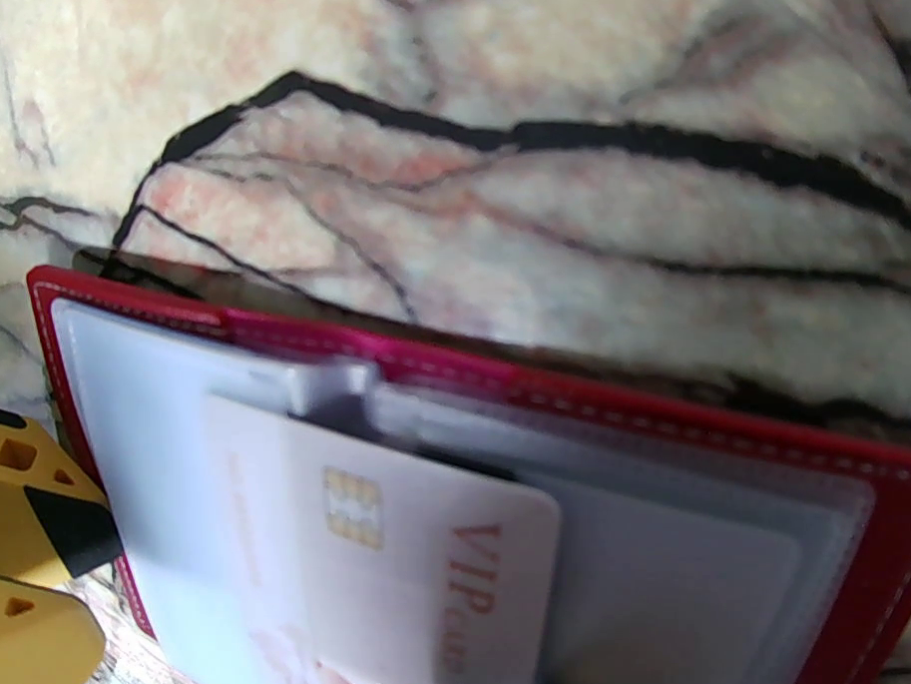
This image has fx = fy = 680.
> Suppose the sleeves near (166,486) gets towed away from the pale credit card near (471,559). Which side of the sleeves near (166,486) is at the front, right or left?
left
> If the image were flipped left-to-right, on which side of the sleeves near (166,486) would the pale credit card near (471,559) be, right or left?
left
